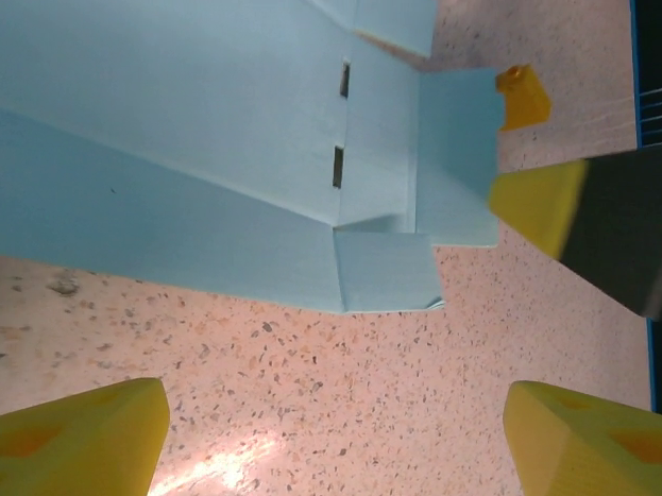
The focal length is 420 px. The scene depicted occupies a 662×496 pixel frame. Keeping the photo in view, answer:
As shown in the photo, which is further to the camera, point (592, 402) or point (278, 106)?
point (278, 106)

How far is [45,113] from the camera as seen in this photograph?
119 mm

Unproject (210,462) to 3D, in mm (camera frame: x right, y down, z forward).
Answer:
(-44, 78, 149)

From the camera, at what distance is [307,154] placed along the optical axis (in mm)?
182

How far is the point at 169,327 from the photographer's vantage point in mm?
141

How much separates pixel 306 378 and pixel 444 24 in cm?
22.5

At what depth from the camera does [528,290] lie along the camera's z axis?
1.051ft

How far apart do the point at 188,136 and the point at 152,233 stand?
0.037 m

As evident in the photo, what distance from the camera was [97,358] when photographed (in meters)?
0.126

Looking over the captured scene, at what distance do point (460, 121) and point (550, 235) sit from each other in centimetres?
9.1

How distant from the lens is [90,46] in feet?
0.419

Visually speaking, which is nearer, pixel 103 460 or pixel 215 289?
pixel 103 460

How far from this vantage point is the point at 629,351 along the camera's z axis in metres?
0.490

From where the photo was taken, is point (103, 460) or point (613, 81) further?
point (613, 81)

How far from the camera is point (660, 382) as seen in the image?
596 millimetres

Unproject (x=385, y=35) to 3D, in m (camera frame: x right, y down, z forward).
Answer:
(0.029, -0.113, 0.218)

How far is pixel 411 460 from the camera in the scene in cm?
22.2

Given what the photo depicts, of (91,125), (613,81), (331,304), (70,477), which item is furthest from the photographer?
(613,81)

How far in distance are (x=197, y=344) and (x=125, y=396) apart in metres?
0.069

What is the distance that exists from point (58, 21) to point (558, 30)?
15.95 inches

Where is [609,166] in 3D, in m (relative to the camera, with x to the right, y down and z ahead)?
(0.091, -0.027, 0.134)

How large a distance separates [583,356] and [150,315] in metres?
0.403

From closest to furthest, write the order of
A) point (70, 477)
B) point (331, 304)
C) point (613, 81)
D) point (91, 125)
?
point (70, 477) → point (91, 125) → point (331, 304) → point (613, 81)
